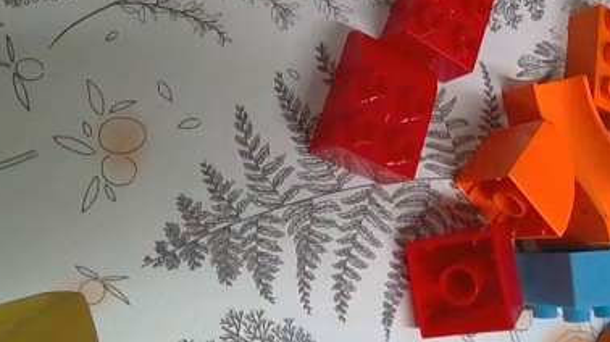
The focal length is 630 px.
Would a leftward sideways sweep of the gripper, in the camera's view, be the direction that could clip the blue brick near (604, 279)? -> no
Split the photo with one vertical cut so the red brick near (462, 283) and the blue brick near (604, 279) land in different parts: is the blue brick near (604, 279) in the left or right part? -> right
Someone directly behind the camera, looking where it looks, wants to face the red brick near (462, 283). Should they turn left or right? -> right
